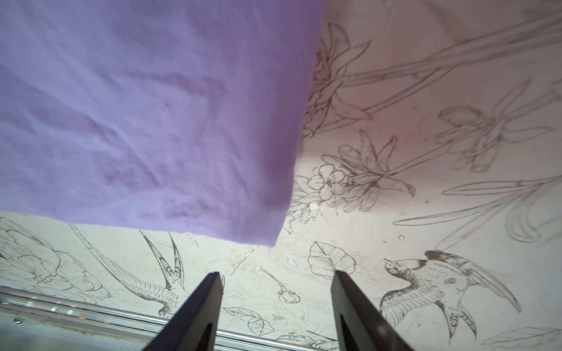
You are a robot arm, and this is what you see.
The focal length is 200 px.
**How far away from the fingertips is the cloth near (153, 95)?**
95 mm

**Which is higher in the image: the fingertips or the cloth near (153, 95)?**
the cloth near (153, 95)

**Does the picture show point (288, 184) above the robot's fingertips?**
yes

